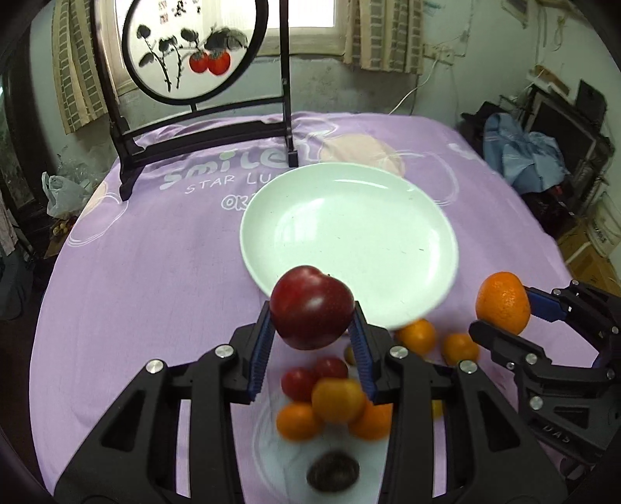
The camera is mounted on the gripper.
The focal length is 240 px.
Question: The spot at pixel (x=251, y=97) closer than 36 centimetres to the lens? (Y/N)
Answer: N

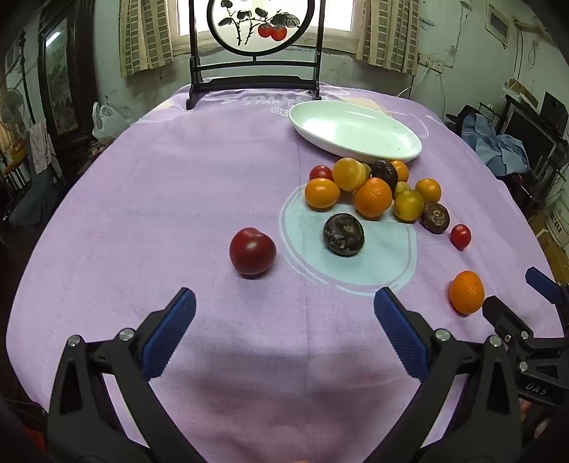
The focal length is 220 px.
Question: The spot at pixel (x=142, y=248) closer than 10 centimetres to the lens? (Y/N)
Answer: N

